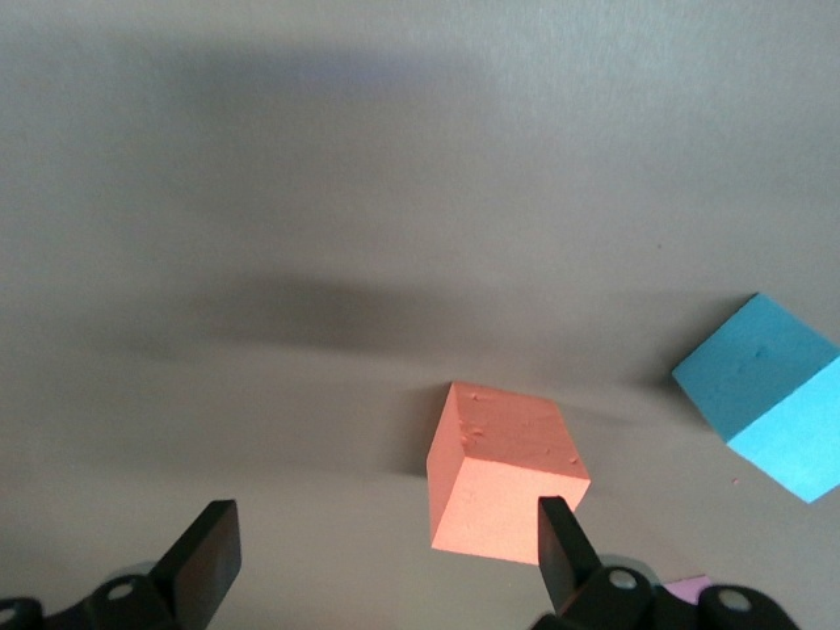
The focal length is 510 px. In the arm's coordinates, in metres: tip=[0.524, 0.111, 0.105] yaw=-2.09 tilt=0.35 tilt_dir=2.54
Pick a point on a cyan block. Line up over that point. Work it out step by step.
Cyan block: pixel (767, 394)
Going straight down, the gripper lands at: (405, 337)
Error right in the picture: about 0.159 m
Error up in the picture: about -0.002 m
Picture right, in the arm's axes = (cos(yaw), sin(yaw)) = (cos(-2.09), sin(-2.09)) = (-0.496, -0.868)
Picture up, in the arm's axes = (-sin(yaw), cos(yaw)) = (0.868, -0.496)
Move = error right * picture right + error up * picture up = 0.159 * (-0.496, -0.868) + (-0.002) * (0.868, -0.496) = (-0.081, -0.137) m
New position = tip + move = (0.524, 0.111) + (-0.081, -0.137) = (0.443, -0.026) m
Distance to move = sqrt((-0.081)^2 + (-0.137)^2) = 0.159 m
Lined up to begin with (within 0.02 m)? 0.159 >= 0.02, so no
